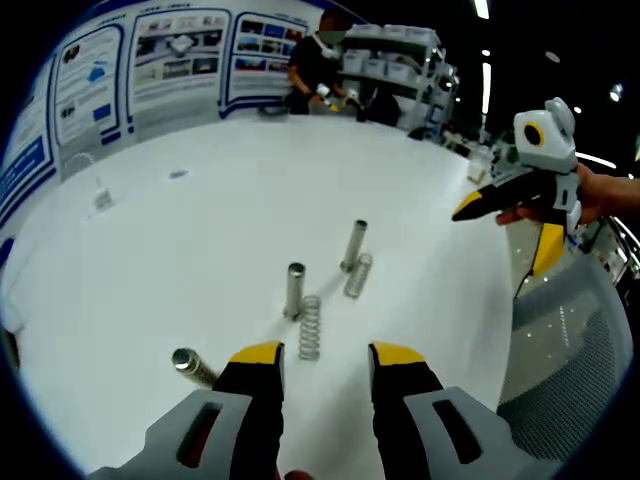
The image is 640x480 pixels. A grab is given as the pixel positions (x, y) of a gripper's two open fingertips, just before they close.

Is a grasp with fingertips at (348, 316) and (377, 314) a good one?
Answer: No

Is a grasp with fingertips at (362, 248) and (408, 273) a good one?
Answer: No

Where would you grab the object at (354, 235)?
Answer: [[346, 230], [372, 268]]

